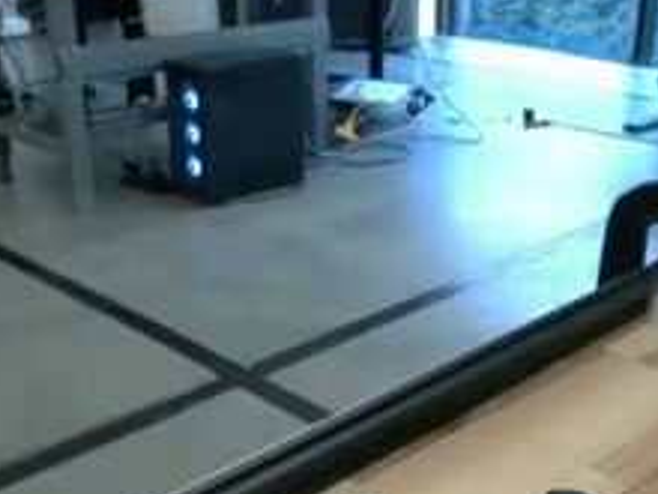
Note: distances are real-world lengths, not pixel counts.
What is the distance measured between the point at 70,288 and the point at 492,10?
3.428m

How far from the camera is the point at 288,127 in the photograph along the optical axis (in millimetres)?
4046

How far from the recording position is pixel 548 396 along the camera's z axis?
0.502 m

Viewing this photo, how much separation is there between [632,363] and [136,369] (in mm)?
2121

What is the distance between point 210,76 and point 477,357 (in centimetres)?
336.5

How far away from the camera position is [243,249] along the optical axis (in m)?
3.412

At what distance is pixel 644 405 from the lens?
19.48 inches

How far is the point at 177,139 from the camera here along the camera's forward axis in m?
3.929

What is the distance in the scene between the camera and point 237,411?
91.00 inches

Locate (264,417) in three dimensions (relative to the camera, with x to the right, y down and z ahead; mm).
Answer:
(-151, 406, 2277)

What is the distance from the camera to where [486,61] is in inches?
226.86

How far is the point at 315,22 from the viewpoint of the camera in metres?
4.154

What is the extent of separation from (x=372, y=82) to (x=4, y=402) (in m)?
3.469

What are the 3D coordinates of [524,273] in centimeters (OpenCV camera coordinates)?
(64.6, 9.3, 318.6)

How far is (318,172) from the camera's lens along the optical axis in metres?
4.313

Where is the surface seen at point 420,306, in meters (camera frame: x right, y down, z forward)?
(0.278, 0.186, 2.934)

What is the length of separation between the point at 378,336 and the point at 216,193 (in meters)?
1.433

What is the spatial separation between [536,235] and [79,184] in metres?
1.727
